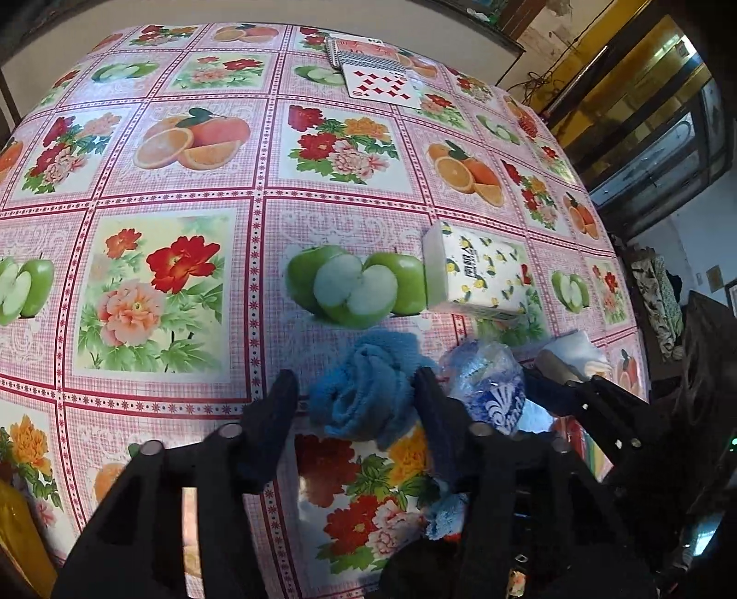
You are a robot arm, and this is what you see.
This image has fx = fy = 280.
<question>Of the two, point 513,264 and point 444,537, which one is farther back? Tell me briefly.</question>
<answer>I'd go with point 513,264.</answer>
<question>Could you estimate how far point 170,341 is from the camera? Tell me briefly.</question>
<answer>Roughly 10.8 centimeters from the viewpoint.</answer>
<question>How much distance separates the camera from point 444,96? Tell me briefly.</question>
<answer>Roughly 26.7 centimeters from the viewpoint.</answer>
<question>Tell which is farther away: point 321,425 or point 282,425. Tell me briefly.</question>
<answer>It's point 321,425.</answer>
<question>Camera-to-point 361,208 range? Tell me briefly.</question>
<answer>Roughly 16.4 centimeters from the viewpoint.</answer>
